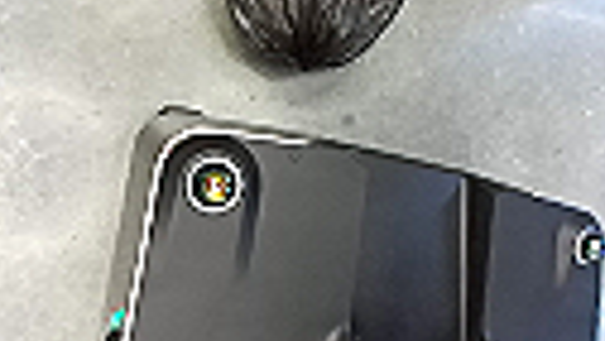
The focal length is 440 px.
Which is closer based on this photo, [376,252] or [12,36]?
[376,252]

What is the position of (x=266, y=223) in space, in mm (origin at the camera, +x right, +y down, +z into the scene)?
(-36, 54, 445)

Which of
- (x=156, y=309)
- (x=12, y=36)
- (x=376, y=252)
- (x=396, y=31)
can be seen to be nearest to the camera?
(x=156, y=309)

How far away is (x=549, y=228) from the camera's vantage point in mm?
602

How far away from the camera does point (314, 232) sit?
1.520ft

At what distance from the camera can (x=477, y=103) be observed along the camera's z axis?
3.005 ft

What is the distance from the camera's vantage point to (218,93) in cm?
71.1

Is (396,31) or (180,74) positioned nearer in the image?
(180,74)

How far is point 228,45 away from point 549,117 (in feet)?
2.47

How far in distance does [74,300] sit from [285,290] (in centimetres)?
41.0

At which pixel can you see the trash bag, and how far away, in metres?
(309, 7), 0.568 metres

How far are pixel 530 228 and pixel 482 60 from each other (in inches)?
17.88

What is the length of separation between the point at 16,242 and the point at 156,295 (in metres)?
0.37

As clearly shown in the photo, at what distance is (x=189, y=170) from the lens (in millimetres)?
413

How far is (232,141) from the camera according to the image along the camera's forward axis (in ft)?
1.43

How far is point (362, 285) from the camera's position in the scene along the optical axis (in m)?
0.52

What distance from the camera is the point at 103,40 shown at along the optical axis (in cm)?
66.2

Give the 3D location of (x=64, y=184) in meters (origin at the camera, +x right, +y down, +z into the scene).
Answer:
(-0.356, 0.022, 0.666)
